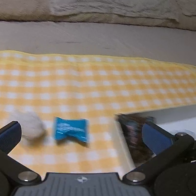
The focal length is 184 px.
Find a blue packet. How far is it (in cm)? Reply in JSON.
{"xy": [70, 129], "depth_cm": 33.2}
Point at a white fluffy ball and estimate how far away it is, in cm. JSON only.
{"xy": [30, 125], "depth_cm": 30.3}
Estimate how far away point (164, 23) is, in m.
0.882
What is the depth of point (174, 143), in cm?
8.4
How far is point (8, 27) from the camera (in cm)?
65.9
